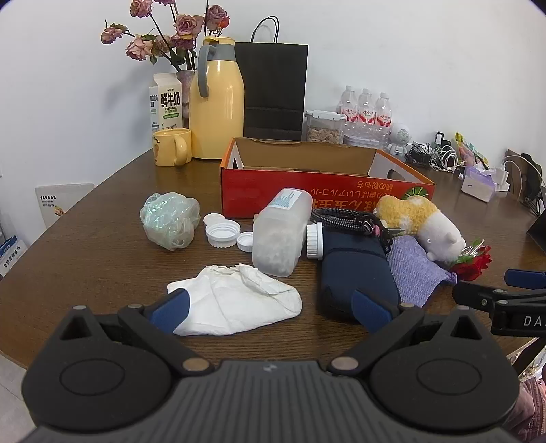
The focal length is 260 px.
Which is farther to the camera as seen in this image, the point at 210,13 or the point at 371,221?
the point at 210,13

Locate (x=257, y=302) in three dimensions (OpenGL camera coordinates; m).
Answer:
(-0.012, -0.063, -0.208)

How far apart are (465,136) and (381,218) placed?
0.93 metres

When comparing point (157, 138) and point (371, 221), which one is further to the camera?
point (157, 138)

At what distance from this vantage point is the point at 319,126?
0.69 m

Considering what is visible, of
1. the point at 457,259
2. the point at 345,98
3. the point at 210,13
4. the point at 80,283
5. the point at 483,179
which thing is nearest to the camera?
the point at 80,283

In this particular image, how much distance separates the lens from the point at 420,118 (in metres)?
0.78

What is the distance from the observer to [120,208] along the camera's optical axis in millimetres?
363

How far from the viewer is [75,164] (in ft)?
2.68

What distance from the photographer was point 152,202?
26.1 centimetres

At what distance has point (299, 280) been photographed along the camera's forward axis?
25.1cm

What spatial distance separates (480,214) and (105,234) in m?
0.73

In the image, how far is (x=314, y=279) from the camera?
25.2cm

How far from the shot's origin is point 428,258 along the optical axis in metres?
0.28

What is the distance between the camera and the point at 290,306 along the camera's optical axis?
0.685 ft

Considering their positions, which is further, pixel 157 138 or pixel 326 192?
pixel 157 138

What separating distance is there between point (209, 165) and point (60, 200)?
89.6 cm

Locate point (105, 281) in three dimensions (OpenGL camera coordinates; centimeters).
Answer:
(-17.2, -5.6, -22.1)

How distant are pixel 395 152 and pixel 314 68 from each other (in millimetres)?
405

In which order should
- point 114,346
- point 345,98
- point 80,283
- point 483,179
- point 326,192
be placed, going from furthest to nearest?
1. point 345,98
2. point 483,179
3. point 326,192
4. point 80,283
5. point 114,346

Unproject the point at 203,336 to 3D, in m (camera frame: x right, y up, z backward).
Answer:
(-0.053, -0.086, -0.184)

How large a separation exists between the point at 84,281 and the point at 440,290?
39.4cm

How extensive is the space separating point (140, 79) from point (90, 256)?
74.2cm
